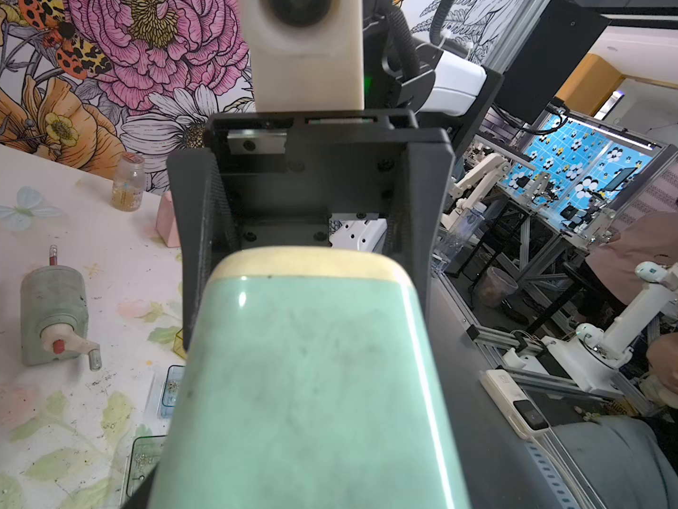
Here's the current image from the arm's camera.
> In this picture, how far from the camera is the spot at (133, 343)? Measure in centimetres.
40.0 cm
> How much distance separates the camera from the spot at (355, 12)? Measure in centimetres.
10.3 cm
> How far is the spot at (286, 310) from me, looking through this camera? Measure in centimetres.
6.6 cm
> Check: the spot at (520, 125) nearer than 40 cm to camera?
No
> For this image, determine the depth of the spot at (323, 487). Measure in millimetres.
50 mm
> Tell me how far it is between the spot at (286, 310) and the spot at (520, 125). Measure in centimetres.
101.5 cm
